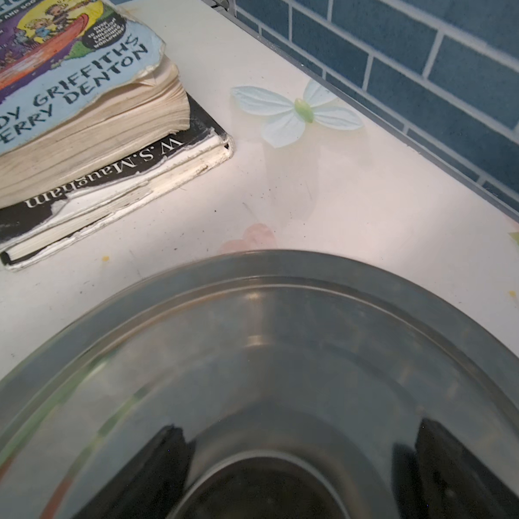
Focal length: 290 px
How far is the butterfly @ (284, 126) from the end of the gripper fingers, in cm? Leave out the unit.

21.2

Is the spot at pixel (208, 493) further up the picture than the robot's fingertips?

no

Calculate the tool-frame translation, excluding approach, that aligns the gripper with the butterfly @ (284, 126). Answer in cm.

0.9 left, 7.9 up

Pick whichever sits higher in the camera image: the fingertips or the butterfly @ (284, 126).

the butterfly @ (284, 126)

